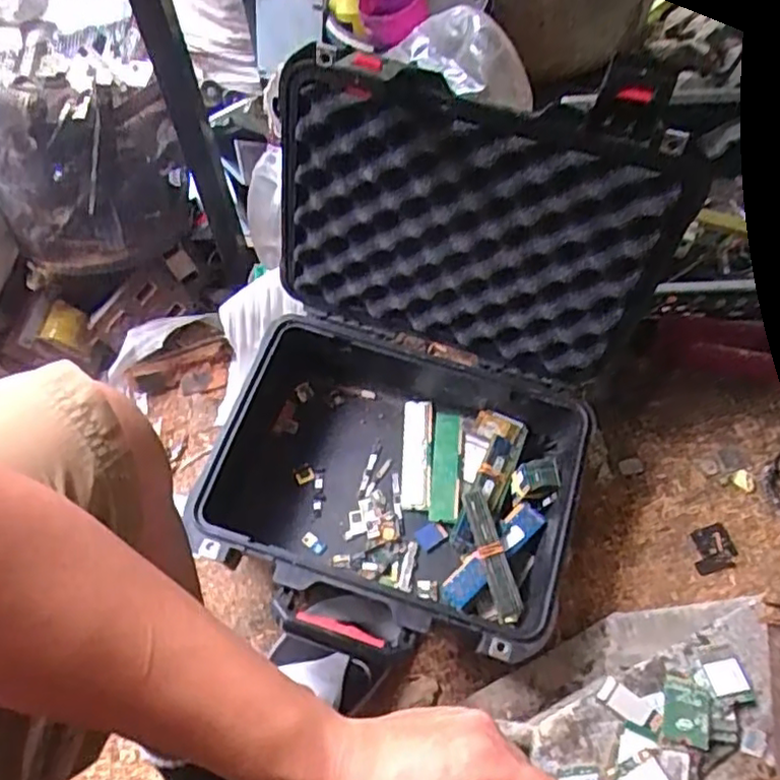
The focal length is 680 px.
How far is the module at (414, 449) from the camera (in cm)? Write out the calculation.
Endpoints: (418, 401), (414, 510)
Real span ≈ 12.6 cm
Span in the image = √((418 − 414)² + (510 − 401)²) = 109 px
Distance from the camera = focal length × real span ÷ span in the image = 680 × 12.6 ÷ 109 = 78.6 cm
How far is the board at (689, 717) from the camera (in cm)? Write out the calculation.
Endpoints: (690, 678), (687, 746)
Real span ≈ 3.5 cm
Span in the image = √((690 − 687)² + (746 − 678)²) = 68 px
Distance from the camera = focal length × real span ÷ span in the image = 680 × 3.5 ÷ 68 = 35.0 cm
